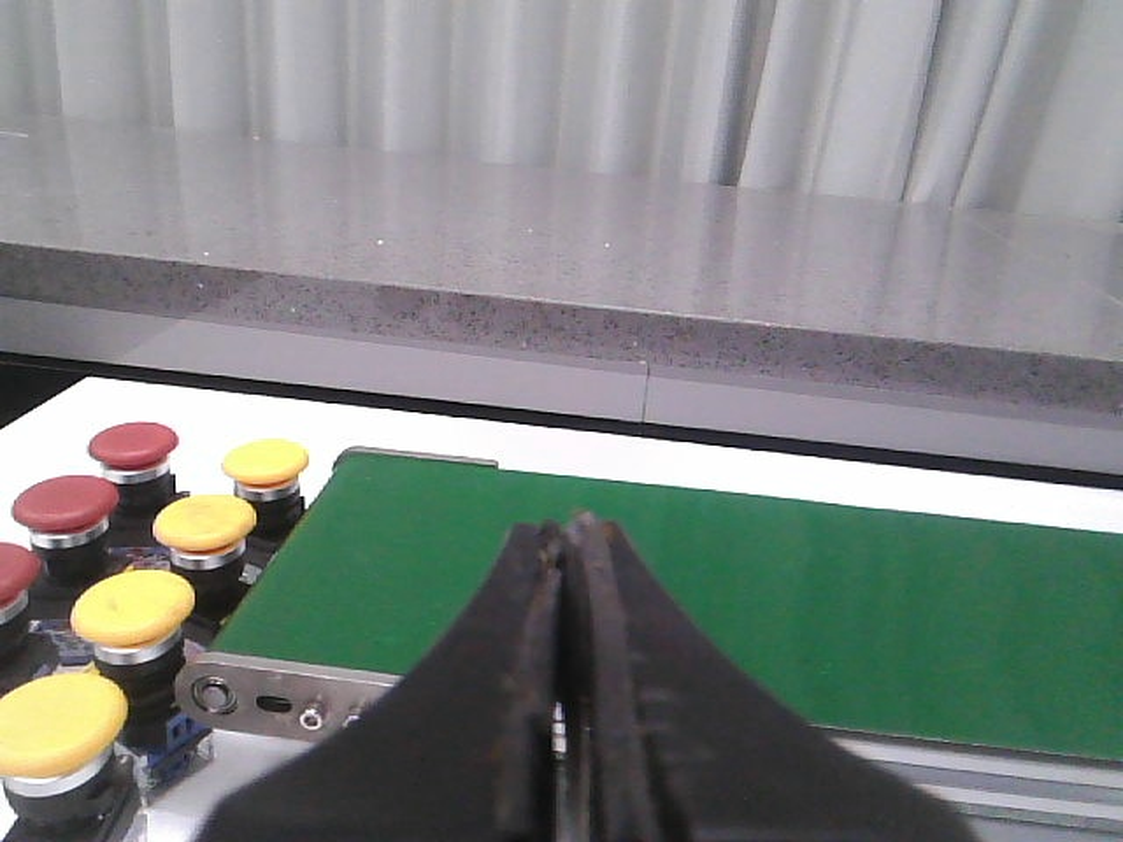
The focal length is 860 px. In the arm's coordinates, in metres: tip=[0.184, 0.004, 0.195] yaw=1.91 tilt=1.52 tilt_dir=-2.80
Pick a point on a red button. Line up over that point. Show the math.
Red button: at (132, 448)
Spot straight below the gripper: below the picture
Gap right in the picture ≈ -0.184 m
Gap up in the picture ≈ 0.264 m
Picture right, in the arm's axes = (cos(yaw), sin(yaw)) = (cos(1.91), sin(1.91)) = (-0.333, 0.943)
Picture up, in the arm's axes = (-sin(yaw), cos(yaw)) = (-0.943, -0.333)
Move = gap right × picture right + gap up × picture up = -0.184 × (-0.333, 0.943) + 0.264 × (-0.943, -0.333) = (-0.188, -0.261) m
New position = tip + move = (0.184, 0.004) + (-0.188, -0.261) = (-0.004, -0.257) m
Length of the move = √((-0.188)² + (-0.261)²) = 0.322 m
Already lined up (within 0.02 m)? 0.322 ≥ 0.02, so no
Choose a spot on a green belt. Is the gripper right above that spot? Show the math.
Green belt: at (737, 599)
Spot straight below the gripper: below the picture
Gap right in the picture ≈ 0.083 m
Gap up in the picture ≈ 0.184 m
Picture right, in the arm's axes = (cos(yaw), sin(yaw)) = (cos(1.91), sin(1.91)) = (-0.333, 0.943)
Picture up, in the arm's axes = (-sin(yaw), cos(yaw)) = (-0.943, -0.333)
Move = gap right × picture right + gap up × picture up = 0.083 × (-0.333, 0.943) + 0.184 × (-0.943, -0.333) = (-0.201, 0.017) m
New position = tip + move = (0.184, 0.004) + (-0.201, 0.017) = (-0.017, 0.021) m
Length of the move = √((-0.201)² + 0.017²) = 0.202 m
Lined up (within 0.02 m)? 0.202 ≥ 0.02, so no
